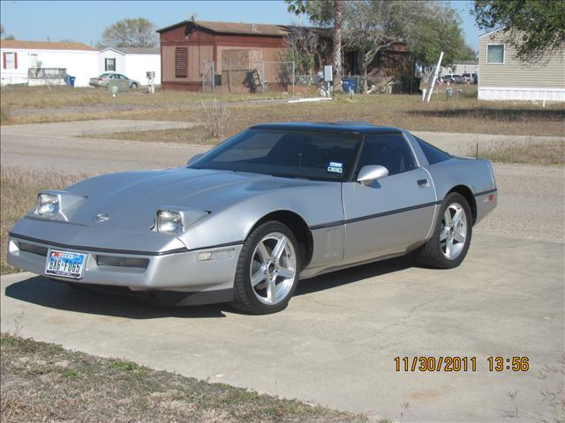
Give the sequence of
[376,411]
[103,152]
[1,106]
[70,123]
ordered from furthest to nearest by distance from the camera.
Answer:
[1,106] → [70,123] → [103,152] → [376,411]

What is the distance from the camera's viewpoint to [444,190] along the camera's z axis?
752 cm

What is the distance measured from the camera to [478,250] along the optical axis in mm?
8484

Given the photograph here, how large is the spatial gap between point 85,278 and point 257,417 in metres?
1.99

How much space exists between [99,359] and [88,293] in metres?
1.62

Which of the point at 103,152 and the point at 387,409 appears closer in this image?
the point at 387,409

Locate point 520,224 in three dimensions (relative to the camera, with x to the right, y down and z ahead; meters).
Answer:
(2.72, 0.15, 10.12)

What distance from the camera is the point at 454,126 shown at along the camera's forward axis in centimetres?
2534

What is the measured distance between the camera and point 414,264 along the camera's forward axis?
7867 millimetres

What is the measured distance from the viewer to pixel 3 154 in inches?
774

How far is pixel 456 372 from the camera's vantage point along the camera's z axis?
16.3 feet

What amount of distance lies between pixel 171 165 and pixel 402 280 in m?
9.91

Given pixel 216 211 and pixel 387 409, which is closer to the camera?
pixel 387 409

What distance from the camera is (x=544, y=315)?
614 cm

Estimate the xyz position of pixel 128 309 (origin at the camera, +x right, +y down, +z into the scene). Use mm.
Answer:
(-1091, 697, 6273)

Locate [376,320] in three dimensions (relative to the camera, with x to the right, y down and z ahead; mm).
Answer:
(641, 744, 6039)

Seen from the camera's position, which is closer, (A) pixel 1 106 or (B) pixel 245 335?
(B) pixel 245 335

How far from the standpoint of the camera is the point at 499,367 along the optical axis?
5039mm

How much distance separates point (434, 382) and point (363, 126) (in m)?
3.19

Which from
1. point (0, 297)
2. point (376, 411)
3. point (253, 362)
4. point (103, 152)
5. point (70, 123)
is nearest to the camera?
point (376, 411)

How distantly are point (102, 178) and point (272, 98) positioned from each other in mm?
40499

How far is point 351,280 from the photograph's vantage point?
287 inches

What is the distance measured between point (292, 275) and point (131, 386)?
1.90 m
